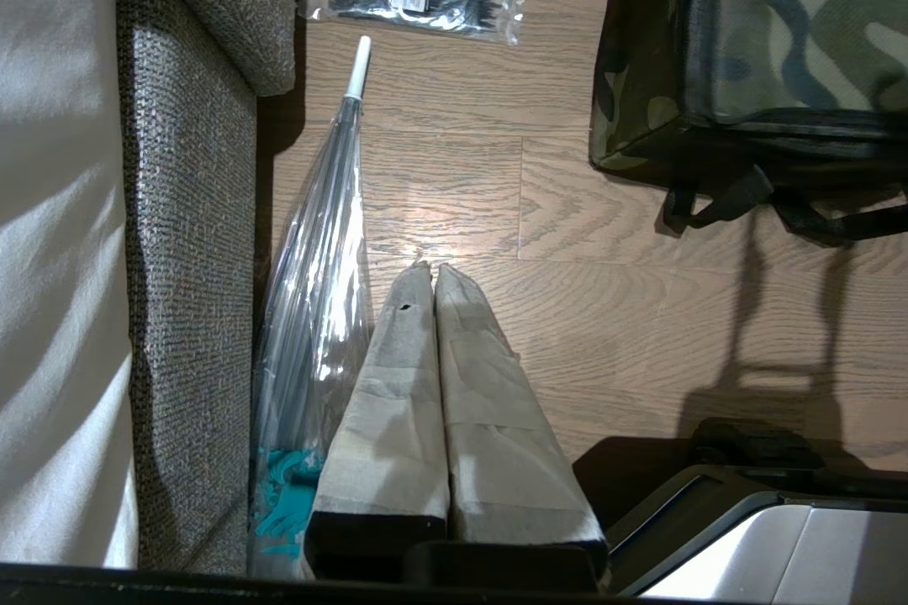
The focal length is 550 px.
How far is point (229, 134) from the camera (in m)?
0.388
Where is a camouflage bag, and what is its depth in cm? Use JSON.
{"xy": [754, 95], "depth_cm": 39.3}
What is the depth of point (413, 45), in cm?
58.4
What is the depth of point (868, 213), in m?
0.503
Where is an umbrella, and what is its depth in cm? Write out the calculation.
Pixel: (314, 333)
Endpoints: (267, 298), (367, 316)
Size in pixels = sqrt((367 - 267)^2 + (316 - 298)^2) = 102 px
Real size: about 10.2 cm
Distance from the camera = focal length * real size / size in pixels = 550 * 10.2 / 102 = 55.0 cm
